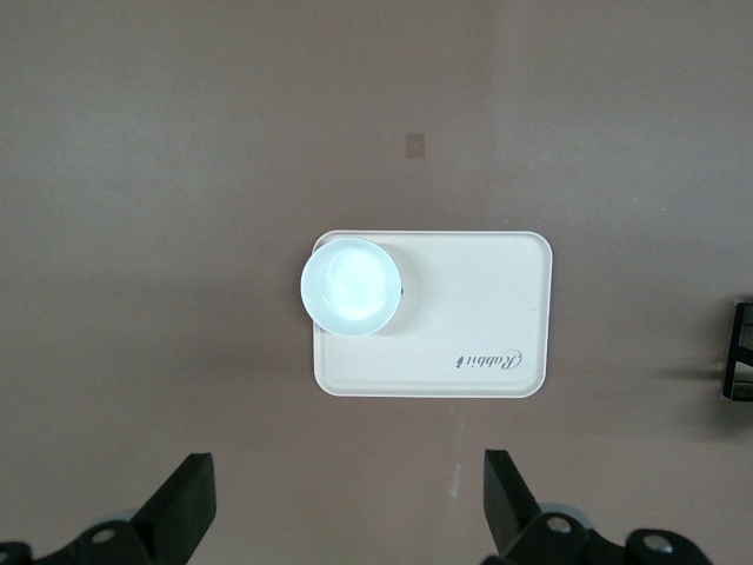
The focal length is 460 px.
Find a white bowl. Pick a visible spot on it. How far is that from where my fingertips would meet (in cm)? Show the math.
Where the fingertips would meet: pixel (351, 460), depth ≈ 16.4 cm
White bowl: pixel (351, 287), depth ≈ 57.8 cm
Forward = object depth - fingertip depth = 57.8 - 16.4 = 41.4 cm
Right of the fingertips ≈ -2.6 cm
Down from the fingertips ≈ -6.2 cm
Total distance = √(forward² + right² + down²) = √(41.4² + (-2.6)² + (-6.2)²) = 41.9 cm
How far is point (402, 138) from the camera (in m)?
0.567
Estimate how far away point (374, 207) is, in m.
0.580
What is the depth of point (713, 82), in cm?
55.1
